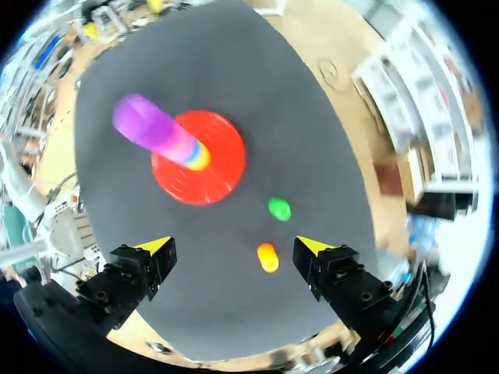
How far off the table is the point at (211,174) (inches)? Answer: 1
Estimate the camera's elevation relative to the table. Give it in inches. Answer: 12
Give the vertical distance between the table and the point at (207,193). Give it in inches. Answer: 1
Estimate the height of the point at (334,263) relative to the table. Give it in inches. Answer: 9
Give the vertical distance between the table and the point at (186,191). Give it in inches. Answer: 1
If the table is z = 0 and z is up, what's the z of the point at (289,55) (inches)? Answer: 0
